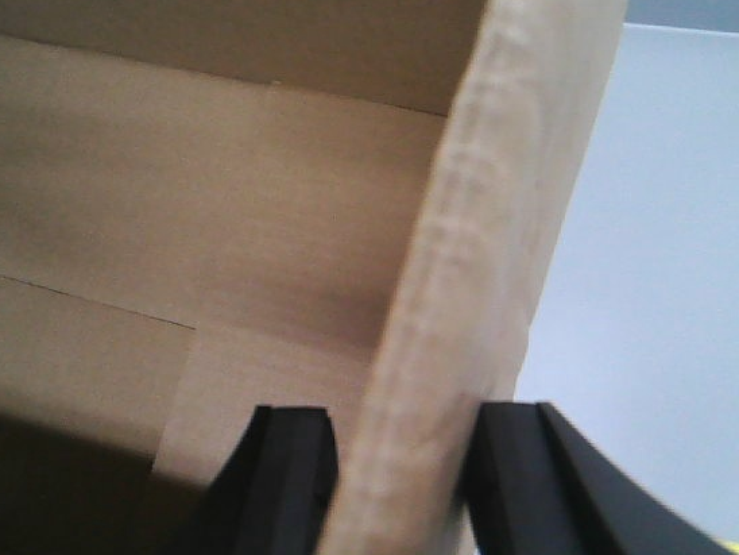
Measure the straight-line distance from the spot at [61, 451] to the spot at [54, 218]. Answer in centimeters.
approx. 12.0 centimeters

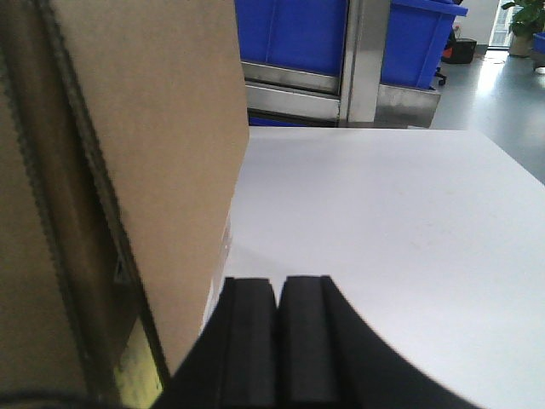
Measure the straight-line distance from the spot at [387, 329] to the spot at [430, 328]. Answer in centimeters.
approx. 3.6 centimeters

